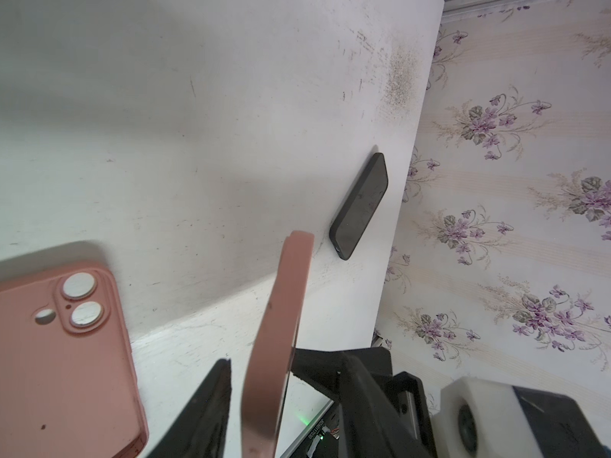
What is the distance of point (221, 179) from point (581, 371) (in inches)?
28.04

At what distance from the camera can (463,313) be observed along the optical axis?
61.2 centimetres

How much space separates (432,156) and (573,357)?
1.449ft

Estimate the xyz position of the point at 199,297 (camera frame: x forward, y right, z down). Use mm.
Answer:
(204, -86, 52)

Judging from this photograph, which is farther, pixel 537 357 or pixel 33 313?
pixel 537 357

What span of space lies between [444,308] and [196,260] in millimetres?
622

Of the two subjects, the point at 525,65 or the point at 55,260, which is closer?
the point at 55,260

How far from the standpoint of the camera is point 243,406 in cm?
7.5

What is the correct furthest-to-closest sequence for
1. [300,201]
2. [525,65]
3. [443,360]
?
[443,360], [525,65], [300,201]

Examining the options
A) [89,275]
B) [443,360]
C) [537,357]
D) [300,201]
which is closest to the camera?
[89,275]

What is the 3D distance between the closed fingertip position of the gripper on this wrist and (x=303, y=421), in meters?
0.425

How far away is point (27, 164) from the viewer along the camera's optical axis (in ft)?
0.358

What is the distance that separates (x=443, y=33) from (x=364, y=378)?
0.693 m

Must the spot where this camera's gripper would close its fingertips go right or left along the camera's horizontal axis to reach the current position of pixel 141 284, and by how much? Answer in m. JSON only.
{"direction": "left", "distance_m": 0.102}

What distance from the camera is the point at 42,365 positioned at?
13.0cm

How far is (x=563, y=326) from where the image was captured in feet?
1.698

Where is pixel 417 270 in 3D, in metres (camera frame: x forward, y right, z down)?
(0.659, 0.276, 0.097)

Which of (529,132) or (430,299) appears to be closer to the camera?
(529,132)

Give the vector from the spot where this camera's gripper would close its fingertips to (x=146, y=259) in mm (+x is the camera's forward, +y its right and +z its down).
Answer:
(67, -98, -31)

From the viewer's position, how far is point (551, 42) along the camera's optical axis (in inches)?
18.53

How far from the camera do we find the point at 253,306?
0.851ft

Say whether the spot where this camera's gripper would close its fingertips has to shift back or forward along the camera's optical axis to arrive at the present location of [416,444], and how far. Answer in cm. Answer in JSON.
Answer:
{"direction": "back", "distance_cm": 3.4}

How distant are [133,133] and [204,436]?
14.4 centimetres

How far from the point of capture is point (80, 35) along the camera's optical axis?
113mm

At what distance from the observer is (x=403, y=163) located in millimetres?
513

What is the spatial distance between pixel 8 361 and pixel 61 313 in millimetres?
27

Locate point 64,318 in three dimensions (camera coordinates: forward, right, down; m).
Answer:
(0.134, -0.133, 0.046)
